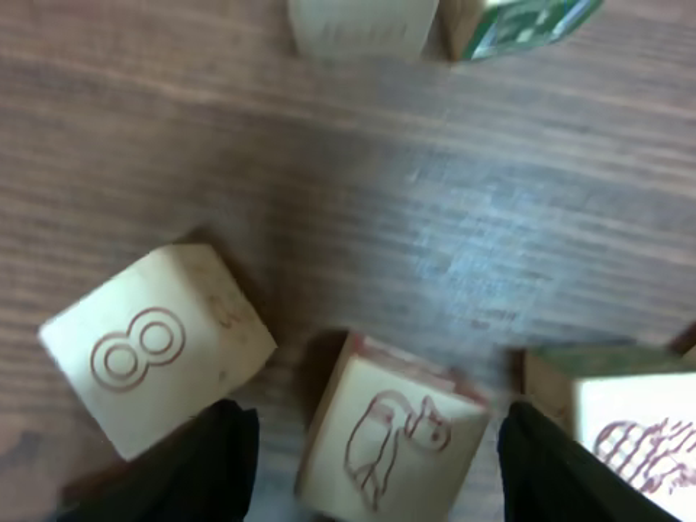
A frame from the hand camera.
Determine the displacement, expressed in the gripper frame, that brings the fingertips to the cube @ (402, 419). 9 millimeters right, then 3 millimeters up, then 1 millimeter back
